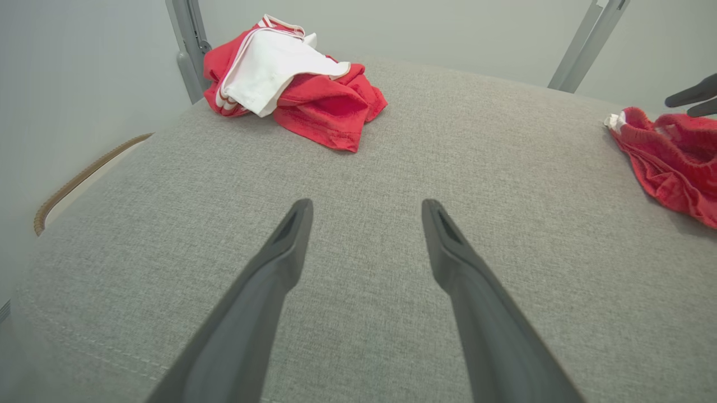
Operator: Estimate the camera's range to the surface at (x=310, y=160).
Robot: 234 mm.
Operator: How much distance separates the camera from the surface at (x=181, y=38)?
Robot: 669 mm.
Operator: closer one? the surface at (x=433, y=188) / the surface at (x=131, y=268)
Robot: The surface at (x=131, y=268).
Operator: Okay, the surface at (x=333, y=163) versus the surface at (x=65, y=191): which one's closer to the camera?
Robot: The surface at (x=333, y=163).
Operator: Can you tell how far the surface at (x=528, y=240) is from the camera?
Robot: 194 mm.
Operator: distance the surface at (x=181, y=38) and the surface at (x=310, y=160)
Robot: 695 mm.
